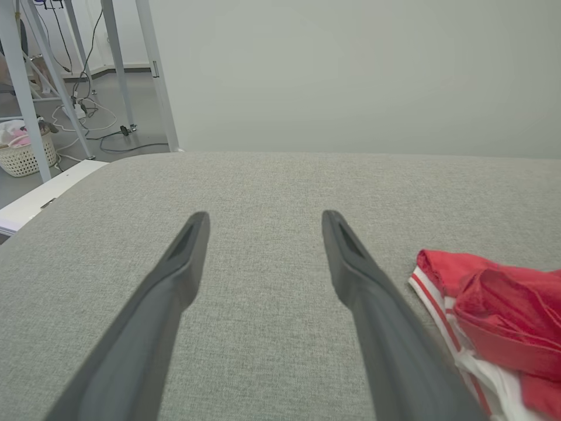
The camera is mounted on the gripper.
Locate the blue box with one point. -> Not in the image.
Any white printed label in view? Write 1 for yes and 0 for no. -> 0
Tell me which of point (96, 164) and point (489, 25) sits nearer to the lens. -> point (489, 25)
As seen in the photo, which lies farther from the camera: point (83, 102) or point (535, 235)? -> point (83, 102)
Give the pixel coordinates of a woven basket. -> (20, 154)
